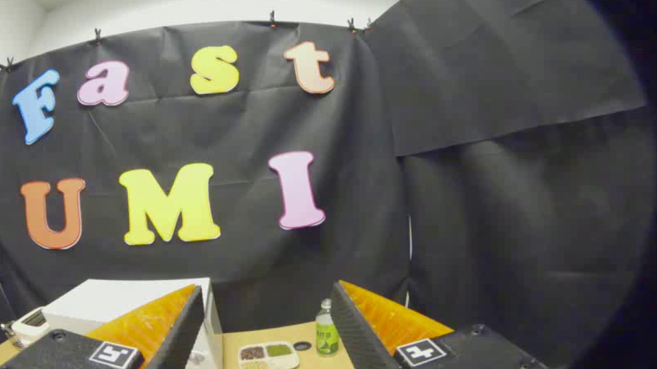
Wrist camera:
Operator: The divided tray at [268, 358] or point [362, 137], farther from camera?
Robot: point [362, 137]
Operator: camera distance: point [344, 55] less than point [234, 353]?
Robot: nope
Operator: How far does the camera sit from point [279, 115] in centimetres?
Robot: 98.0 centimetres
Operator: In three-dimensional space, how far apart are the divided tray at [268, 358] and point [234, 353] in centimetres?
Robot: 11.9 centimetres
